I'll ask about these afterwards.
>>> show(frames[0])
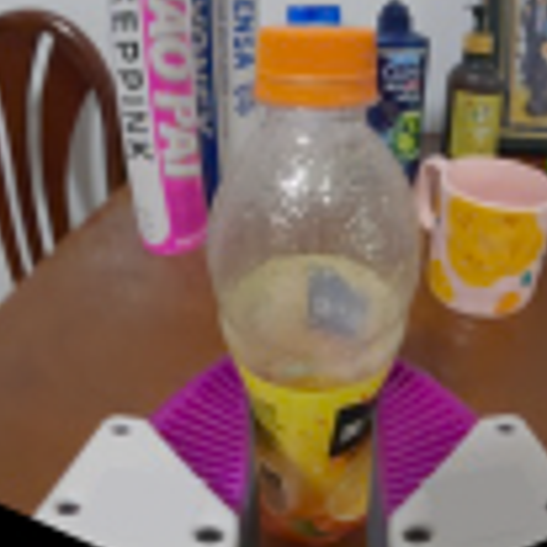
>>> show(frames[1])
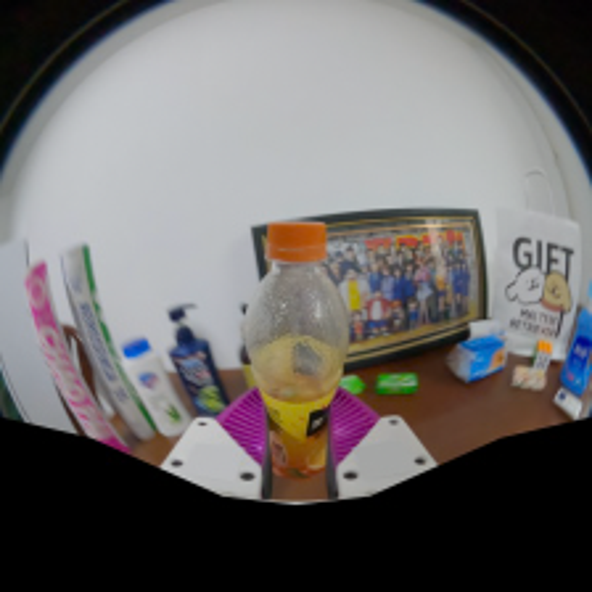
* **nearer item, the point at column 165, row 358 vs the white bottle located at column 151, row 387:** The white bottle located at column 151, row 387.
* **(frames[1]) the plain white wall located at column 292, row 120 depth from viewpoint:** 18 inches.
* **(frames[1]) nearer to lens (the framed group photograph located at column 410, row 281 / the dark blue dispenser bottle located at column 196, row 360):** The dark blue dispenser bottle.
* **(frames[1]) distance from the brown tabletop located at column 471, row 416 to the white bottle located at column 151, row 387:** 23 inches.
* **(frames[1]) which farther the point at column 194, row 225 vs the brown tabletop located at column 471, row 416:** The point at column 194, row 225.
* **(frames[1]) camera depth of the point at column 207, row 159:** 19 inches.
